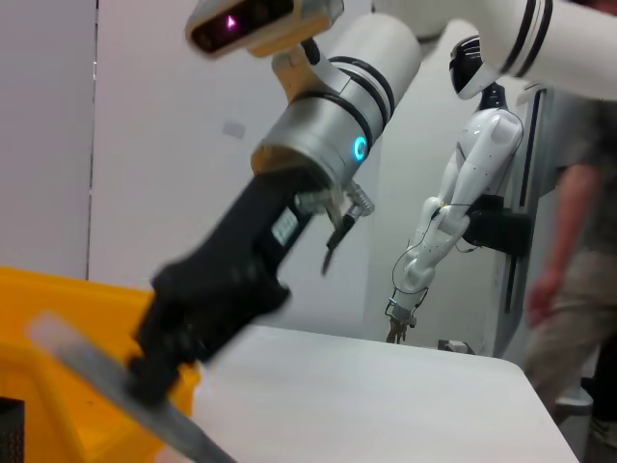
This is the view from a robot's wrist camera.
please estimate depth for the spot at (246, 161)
32.1 in.
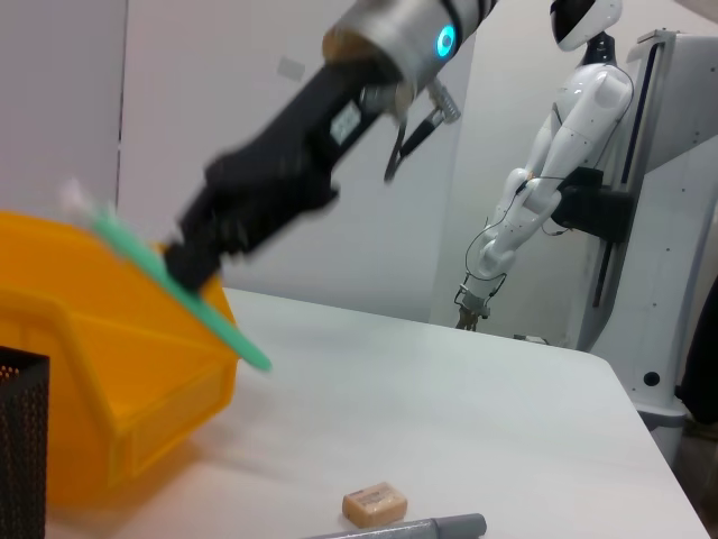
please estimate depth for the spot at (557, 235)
96.1 in.
